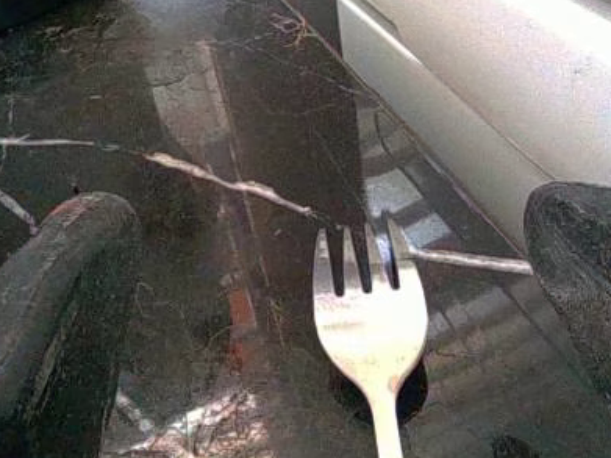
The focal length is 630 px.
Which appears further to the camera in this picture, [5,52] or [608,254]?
[5,52]

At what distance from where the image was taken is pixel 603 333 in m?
0.088

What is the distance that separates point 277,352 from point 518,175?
0.133 m

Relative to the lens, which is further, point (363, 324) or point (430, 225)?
point (430, 225)

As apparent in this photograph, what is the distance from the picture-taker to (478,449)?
5.15 inches

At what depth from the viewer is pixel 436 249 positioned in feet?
0.548

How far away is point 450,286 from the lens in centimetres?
15.9

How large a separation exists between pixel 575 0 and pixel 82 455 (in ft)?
0.589

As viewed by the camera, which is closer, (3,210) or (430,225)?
(430,225)

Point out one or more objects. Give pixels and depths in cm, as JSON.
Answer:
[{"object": "silver fork", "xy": [374, 339], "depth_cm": 14.0}]

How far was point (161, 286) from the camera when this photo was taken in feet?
0.557

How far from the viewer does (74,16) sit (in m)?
0.303

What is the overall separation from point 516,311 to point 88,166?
0.144 metres

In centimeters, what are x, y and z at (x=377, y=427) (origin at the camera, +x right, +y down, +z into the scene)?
(1.4, 3.9, 13.0)

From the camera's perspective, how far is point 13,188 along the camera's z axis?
21.0 cm

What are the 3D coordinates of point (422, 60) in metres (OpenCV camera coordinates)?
(0.052, -0.076, 0.277)

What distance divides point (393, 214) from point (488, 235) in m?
0.026

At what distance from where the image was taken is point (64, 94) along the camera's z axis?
0.820 feet
